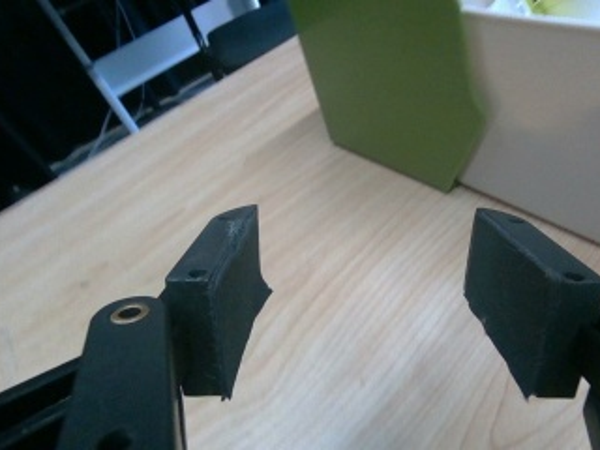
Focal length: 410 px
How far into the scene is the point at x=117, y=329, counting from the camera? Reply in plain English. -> From where the picture was taken, the point at x=117, y=329 is about 0.067 m away.
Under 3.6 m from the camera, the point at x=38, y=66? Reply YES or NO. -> YES
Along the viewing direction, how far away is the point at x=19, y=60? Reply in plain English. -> In this image, the depth of the point at x=19, y=60 is roughly 1.606 m.
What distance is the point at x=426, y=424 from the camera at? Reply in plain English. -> Relative to the camera, the point at x=426, y=424 sits at a depth of 0.173 m.
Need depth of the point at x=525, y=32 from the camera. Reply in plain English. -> Looking through the camera, the point at x=525, y=32 is about 0.157 m away.
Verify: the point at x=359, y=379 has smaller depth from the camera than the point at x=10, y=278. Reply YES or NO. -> YES
